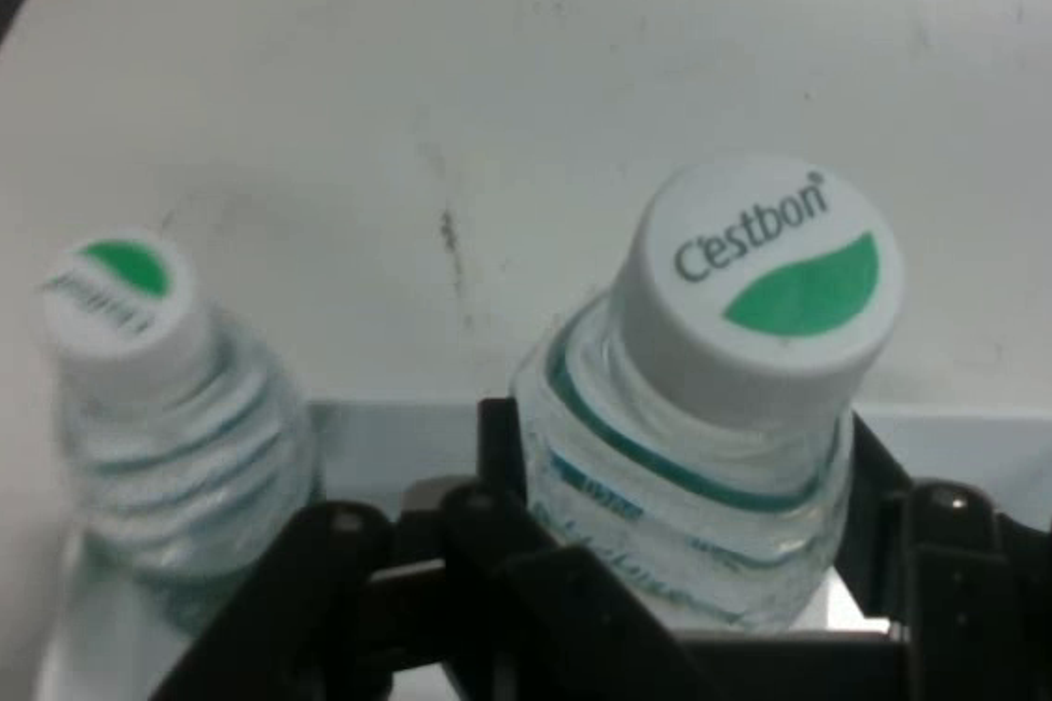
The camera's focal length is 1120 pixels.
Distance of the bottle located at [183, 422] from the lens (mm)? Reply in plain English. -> Looks like 240 mm.
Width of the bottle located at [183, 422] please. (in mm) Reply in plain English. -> 54 mm
